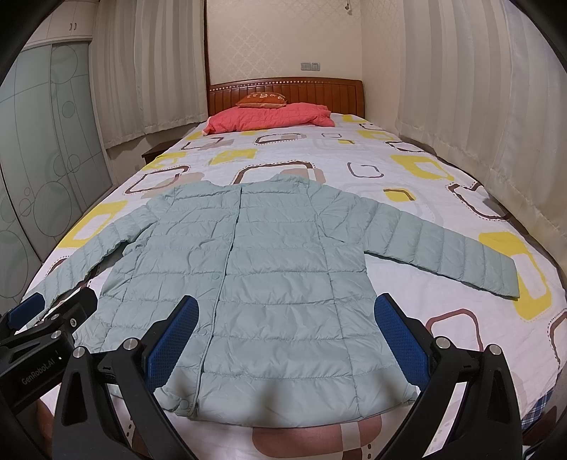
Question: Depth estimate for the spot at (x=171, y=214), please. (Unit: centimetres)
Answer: 45.2

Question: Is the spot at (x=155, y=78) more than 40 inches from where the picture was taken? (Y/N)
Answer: Y

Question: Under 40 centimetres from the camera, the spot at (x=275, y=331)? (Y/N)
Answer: Y

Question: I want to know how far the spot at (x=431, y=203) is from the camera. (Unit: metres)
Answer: 0.490

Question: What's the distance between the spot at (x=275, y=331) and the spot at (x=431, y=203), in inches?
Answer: 20.3

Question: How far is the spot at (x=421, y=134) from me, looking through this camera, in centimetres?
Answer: 84.7

